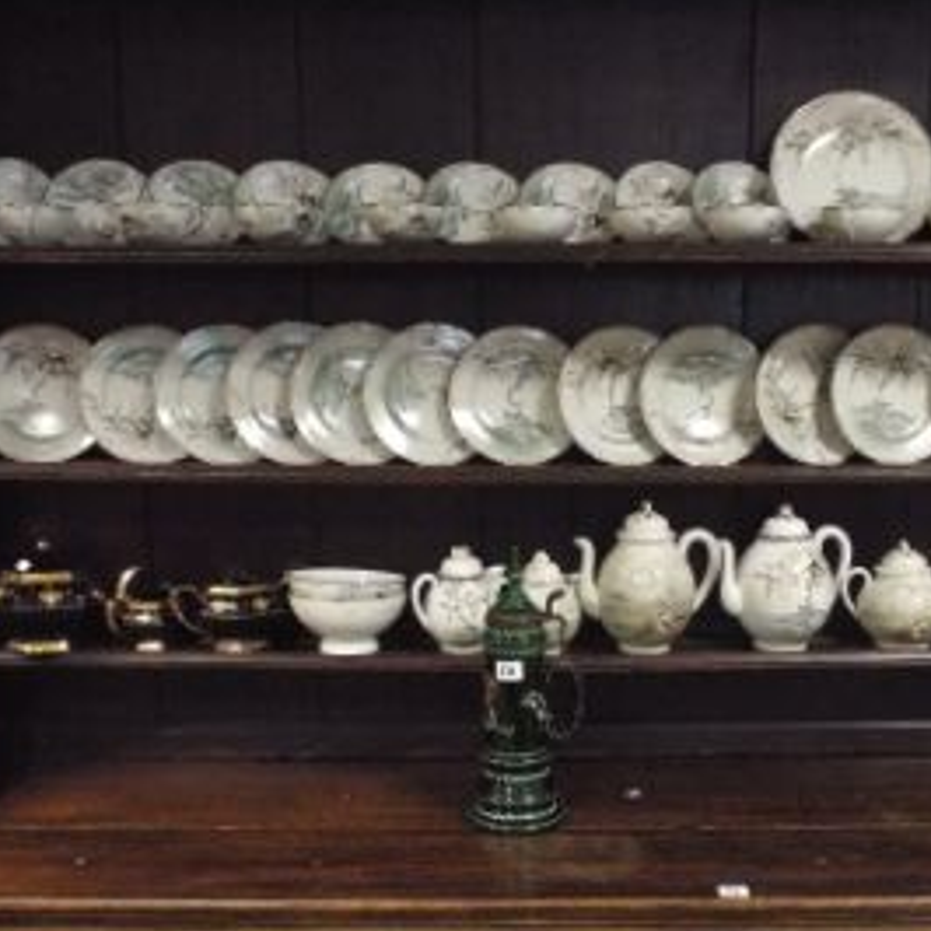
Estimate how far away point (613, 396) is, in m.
1.71
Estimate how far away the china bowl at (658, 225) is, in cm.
154.6
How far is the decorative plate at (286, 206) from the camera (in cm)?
167.3
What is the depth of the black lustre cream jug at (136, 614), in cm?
170.8
